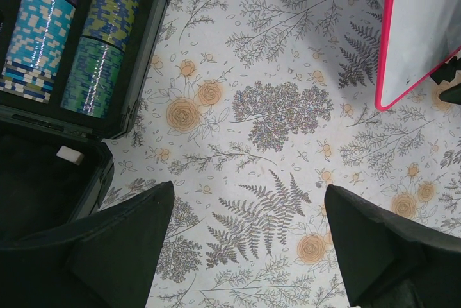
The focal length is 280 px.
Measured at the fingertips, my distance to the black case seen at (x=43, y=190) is 0.203 m.
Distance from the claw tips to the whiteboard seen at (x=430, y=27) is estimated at 0.285 m.
